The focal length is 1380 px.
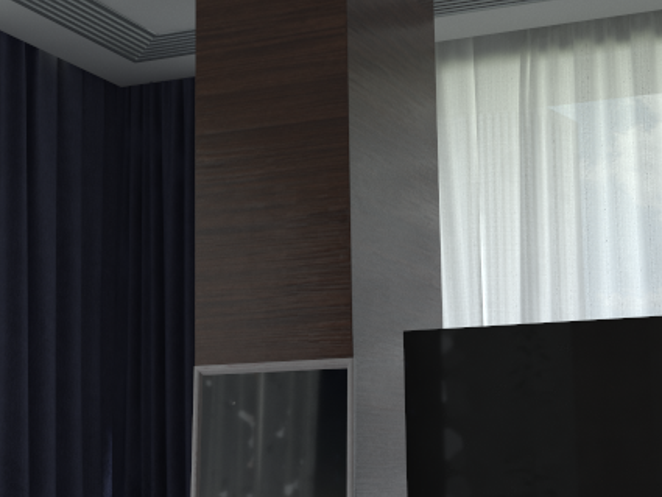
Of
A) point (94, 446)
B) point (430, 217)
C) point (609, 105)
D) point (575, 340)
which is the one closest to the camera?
point (575, 340)

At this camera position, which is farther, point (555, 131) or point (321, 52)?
point (555, 131)

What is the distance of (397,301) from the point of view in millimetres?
4183

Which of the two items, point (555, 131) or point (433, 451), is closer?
point (433, 451)

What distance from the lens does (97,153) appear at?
227 inches

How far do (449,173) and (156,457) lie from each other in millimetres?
1647

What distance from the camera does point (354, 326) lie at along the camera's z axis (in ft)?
12.6

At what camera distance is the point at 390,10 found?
433cm

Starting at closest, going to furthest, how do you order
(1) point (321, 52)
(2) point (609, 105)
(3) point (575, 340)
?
(3) point (575, 340) → (1) point (321, 52) → (2) point (609, 105)

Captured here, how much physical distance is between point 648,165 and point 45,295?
2327 millimetres

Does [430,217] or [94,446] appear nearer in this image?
[430,217]

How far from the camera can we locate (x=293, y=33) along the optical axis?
4040 mm

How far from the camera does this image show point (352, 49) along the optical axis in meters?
4.00

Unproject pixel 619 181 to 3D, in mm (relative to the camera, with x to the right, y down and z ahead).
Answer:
(1073, -249, 5121)

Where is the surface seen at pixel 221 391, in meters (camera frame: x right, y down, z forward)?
(-0.31, 0.41, 3.95)

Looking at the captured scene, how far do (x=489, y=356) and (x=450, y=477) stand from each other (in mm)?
353

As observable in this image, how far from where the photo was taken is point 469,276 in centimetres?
530

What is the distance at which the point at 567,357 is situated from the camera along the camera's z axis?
12.2 feet

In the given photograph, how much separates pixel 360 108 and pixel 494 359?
83cm

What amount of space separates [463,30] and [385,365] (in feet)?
5.62

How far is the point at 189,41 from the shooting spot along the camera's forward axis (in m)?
5.31

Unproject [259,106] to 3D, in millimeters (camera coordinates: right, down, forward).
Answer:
(-211, -417, 4051)

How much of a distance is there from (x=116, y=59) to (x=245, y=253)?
1.84 metres
